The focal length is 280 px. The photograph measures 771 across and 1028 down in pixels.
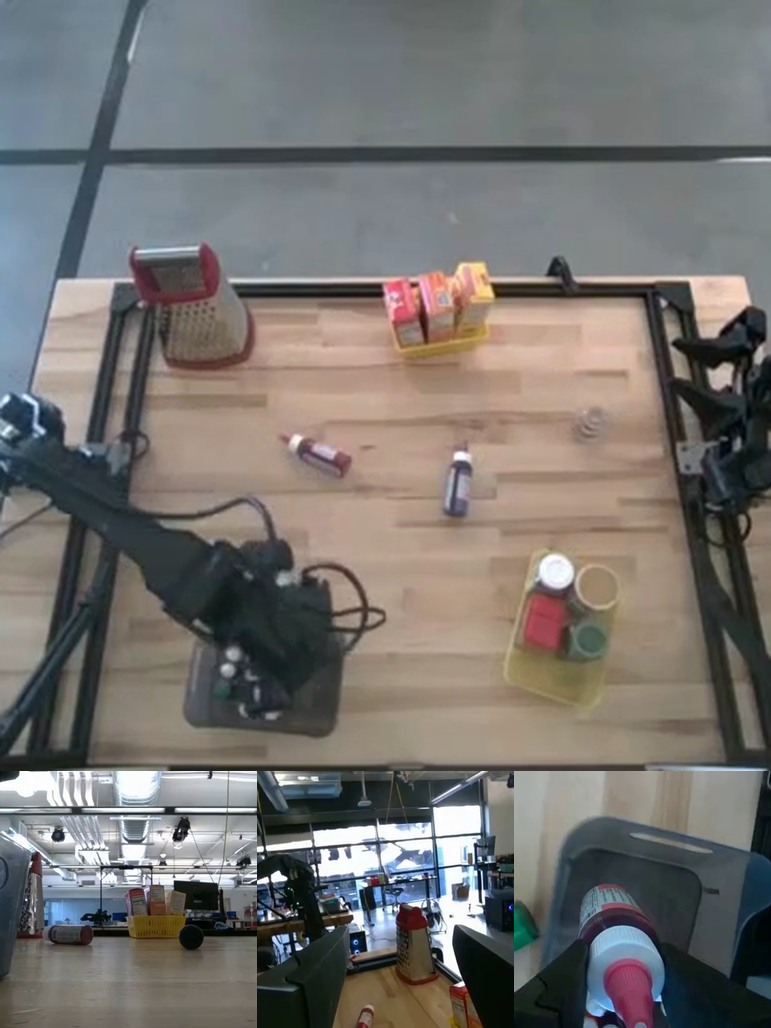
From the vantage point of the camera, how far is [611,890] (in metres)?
0.15

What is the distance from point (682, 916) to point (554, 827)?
0.451ft

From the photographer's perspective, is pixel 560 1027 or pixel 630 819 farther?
pixel 630 819

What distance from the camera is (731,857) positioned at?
196mm

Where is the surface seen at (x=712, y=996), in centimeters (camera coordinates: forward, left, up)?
(6.8, -1.6, -2.3)

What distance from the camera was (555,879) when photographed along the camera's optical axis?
8.88 inches

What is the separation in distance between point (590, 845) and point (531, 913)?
7.5 cm

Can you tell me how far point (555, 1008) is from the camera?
0.188ft

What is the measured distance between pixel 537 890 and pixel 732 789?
0.637 ft

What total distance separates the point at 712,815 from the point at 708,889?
0.07 meters

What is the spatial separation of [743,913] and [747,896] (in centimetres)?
1.4

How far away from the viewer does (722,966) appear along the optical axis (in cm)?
28.4

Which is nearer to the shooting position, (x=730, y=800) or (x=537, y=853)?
(x=537, y=853)

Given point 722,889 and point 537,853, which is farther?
point 722,889

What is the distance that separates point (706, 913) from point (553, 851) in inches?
5.87

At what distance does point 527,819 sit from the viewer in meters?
0.22

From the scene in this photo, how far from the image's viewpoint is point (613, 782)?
0.766 feet

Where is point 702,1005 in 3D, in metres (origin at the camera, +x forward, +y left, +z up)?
(0.071, -0.014, -0.026)

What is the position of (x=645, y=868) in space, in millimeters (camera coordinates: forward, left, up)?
(249, -1, 27)

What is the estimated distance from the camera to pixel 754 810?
0.903ft

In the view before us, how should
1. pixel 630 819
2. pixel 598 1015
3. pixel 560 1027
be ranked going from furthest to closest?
pixel 630 819
pixel 598 1015
pixel 560 1027

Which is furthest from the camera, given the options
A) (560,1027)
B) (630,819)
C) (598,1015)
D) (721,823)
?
(721,823)

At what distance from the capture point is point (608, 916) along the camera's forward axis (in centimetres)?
11.2
